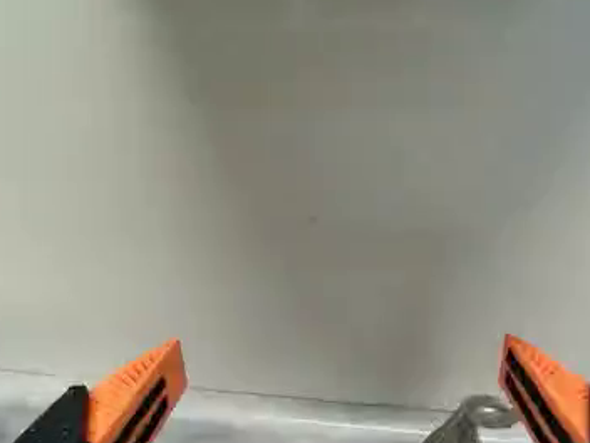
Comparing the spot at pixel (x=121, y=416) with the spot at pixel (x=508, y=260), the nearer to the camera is the spot at pixel (x=121, y=416).
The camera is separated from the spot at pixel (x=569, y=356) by 29.5 cm.
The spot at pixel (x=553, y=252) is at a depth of 25.6 cm.
